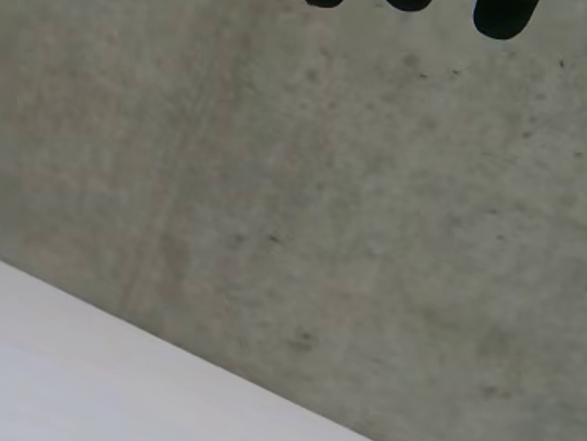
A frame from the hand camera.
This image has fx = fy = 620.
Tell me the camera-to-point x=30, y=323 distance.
24.8 inches

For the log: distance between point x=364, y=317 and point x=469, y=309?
4.3 inches

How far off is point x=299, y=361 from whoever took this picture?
28.4 inches

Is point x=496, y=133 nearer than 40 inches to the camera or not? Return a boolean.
true

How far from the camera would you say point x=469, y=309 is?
27.0 inches

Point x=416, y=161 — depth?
26.9 inches

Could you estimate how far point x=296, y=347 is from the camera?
28.4 inches

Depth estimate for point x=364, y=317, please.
27.8 inches

